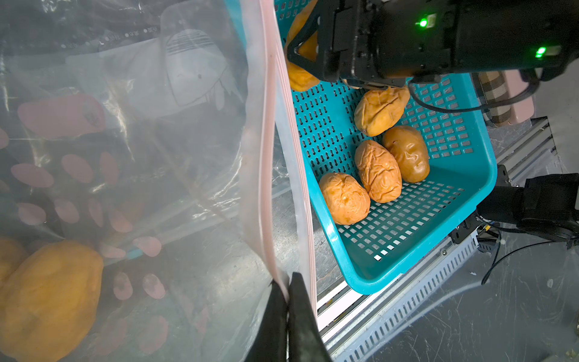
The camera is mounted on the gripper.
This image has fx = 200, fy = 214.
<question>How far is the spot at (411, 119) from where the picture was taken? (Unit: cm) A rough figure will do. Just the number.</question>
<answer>33</answer>
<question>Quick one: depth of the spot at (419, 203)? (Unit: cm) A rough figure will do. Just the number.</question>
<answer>28</answer>
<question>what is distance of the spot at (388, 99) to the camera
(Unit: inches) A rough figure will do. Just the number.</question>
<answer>11</answer>
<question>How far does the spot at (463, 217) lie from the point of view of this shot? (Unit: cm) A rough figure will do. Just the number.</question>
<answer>25</answer>
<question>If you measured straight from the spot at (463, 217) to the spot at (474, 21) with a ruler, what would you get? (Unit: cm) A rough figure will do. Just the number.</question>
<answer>22</answer>
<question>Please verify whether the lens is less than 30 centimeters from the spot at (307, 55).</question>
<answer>Yes</answer>
